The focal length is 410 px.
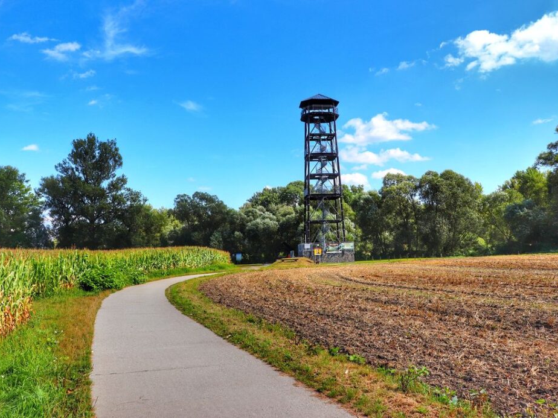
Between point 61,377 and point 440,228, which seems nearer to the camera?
point 61,377

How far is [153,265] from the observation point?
2767 centimetres

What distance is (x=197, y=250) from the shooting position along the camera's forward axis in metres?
34.8

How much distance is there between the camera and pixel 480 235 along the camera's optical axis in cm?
6026

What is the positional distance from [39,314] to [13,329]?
2.33 meters

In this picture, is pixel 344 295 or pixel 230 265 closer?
pixel 344 295

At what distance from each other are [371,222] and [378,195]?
4122 millimetres

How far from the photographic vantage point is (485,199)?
6577 centimetres

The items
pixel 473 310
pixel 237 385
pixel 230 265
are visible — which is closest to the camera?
pixel 237 385

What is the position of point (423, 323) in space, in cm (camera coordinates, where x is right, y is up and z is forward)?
(285, -225, 816)

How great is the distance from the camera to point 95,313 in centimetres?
1098

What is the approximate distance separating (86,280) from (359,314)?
1223 cm

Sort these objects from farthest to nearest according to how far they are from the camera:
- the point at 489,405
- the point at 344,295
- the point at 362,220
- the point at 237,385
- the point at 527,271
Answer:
the point at 362,220, the point at 527,271, the point at 344,295, the point at 237,385, the point at 489,405

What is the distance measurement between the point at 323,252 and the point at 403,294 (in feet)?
102

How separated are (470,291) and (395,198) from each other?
46.5 metres

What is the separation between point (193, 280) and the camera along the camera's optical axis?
21729mm

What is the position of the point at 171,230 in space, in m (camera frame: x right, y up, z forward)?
(-16.82, -3.32, 64.19)

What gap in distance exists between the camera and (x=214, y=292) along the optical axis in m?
15.4

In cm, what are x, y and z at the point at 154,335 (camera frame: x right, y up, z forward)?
(-254, -258, 837)

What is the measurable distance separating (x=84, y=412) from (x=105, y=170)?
2445 inches

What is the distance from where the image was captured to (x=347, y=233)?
54497 mm

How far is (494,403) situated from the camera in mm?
4333

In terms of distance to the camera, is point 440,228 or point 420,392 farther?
point 440,228
